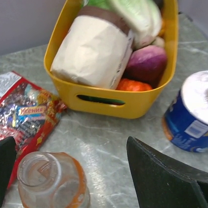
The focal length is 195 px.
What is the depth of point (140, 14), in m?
0.32
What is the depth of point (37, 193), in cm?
14.1
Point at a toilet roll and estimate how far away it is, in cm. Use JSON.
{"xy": [204, 111], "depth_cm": 27.2}
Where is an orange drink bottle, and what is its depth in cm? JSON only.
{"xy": [53, 186], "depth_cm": 14.1}
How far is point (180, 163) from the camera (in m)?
0.09
